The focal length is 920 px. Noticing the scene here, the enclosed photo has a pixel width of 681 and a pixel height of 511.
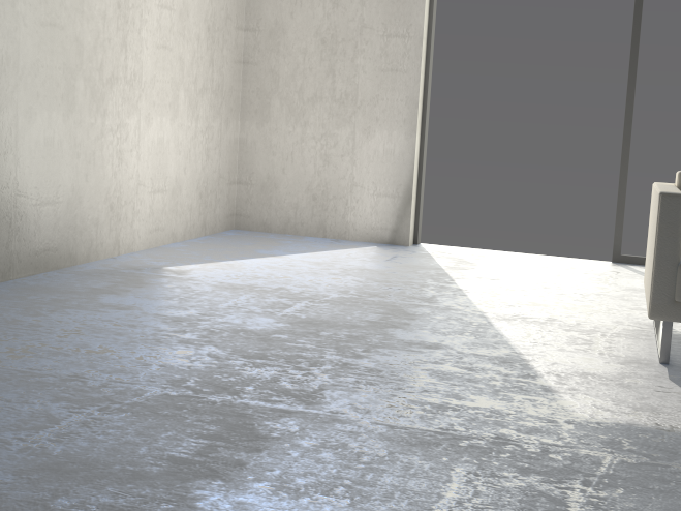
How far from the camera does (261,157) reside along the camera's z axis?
6.02 m

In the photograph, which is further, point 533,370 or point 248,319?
point 248,319

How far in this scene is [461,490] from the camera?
6.43 feet

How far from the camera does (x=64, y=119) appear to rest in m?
4.21

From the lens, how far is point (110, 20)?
4.47 m

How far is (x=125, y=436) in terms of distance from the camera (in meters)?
2.19

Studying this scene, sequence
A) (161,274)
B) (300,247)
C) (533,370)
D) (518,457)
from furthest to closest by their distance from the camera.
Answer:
(300,247) → (161,274) → (533,370) → (518,457)

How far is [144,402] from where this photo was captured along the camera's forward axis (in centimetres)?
244

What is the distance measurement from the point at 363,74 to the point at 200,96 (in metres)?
1.03

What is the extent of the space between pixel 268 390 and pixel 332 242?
10.5 feet

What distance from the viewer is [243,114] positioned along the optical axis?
6.02 m

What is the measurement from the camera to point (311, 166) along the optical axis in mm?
5922

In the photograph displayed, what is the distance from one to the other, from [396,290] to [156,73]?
71.8 inches

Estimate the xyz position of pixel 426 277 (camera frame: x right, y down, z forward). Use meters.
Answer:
(0.44, 0.11, 4.64)

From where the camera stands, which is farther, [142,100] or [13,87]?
[142,100]

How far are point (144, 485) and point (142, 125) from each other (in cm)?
323

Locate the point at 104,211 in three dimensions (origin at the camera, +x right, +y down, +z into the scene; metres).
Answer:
(-1.17, -0.22, 4.62)

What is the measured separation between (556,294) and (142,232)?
2.21m

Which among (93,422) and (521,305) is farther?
(521,305)

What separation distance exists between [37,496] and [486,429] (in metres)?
1.09

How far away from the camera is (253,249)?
5262 millimetres

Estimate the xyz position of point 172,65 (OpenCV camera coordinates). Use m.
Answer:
(-0.93, -1.05, 5.09)

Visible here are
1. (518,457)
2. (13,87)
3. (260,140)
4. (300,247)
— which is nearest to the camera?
(518,457)
